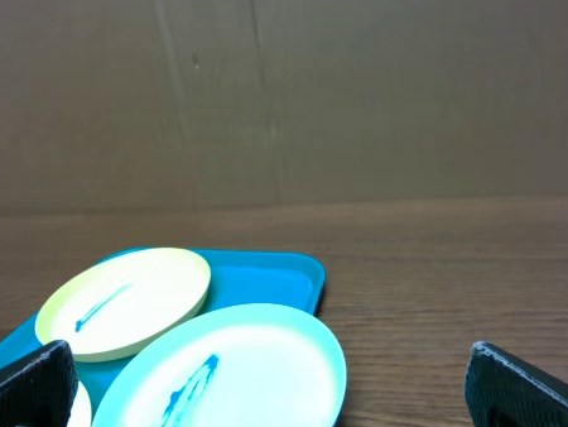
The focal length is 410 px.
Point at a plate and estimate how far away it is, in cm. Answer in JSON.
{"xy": [237, 379], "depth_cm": 32.8}
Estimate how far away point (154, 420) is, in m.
0.300
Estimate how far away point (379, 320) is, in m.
0.374
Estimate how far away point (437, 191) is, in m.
0.579
